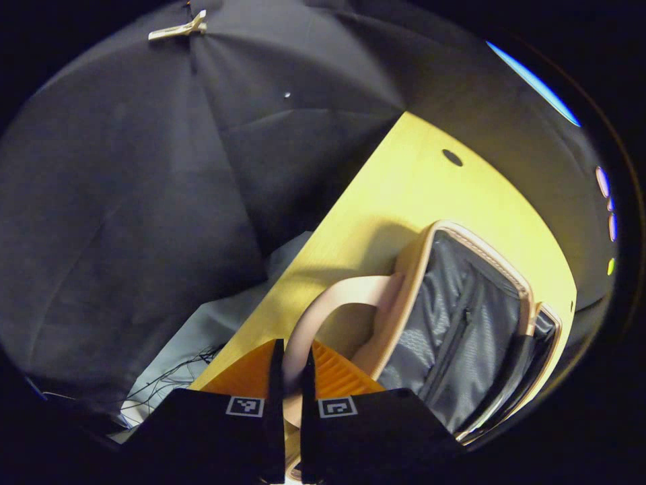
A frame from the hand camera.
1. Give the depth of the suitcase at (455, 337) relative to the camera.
17.0 cm.
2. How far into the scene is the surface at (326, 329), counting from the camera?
Roughly 17.5 cm.
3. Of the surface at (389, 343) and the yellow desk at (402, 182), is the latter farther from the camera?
Yes
